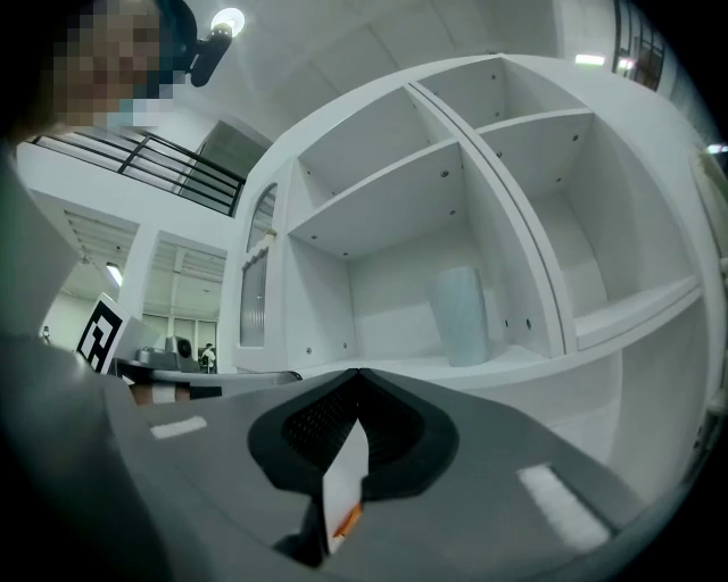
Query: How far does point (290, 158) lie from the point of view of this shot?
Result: 18.0 in
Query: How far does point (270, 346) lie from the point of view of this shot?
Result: 12.5 in
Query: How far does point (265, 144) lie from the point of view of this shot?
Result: 96.2 in
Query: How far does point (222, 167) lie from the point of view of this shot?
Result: 67.4 in
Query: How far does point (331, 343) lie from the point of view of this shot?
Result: 16.1 in
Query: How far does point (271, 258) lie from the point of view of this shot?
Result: 14.5 in
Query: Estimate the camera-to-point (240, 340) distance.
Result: 16.3 in
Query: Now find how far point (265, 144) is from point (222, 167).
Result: 50.3 in
